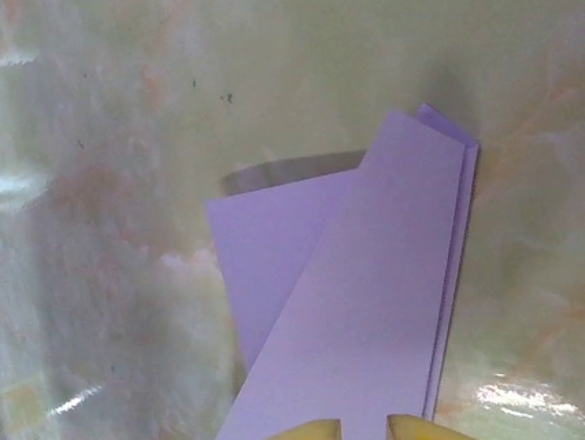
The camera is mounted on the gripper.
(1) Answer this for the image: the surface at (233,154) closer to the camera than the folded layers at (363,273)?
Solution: No
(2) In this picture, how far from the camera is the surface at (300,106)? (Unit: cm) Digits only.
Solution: 12.5
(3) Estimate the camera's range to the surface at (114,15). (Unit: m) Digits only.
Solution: 0.182
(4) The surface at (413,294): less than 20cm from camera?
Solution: Yes
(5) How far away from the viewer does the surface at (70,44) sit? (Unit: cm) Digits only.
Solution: 21.3
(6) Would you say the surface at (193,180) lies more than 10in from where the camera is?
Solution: No
